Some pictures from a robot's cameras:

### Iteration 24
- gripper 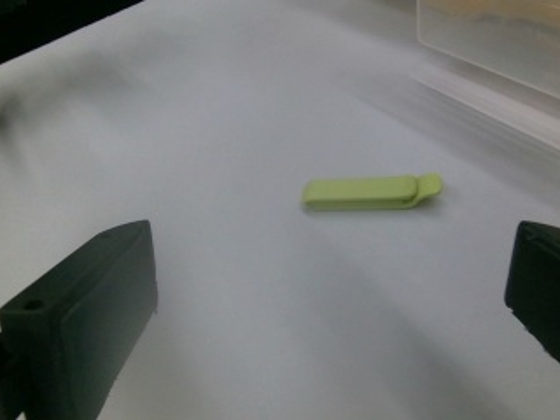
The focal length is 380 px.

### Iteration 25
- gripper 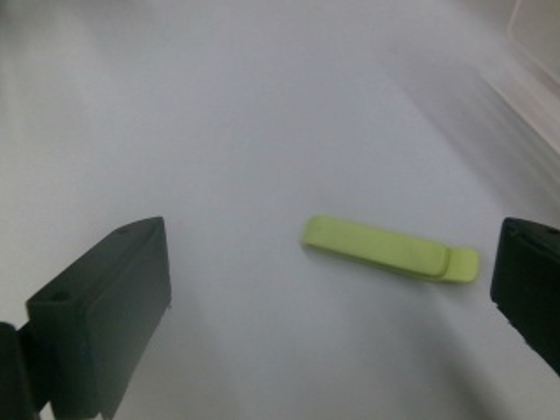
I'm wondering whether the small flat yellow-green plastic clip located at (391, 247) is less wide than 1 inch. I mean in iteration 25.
Yes
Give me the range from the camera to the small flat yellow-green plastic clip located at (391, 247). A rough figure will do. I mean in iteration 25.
I'd estimate 6 inches.
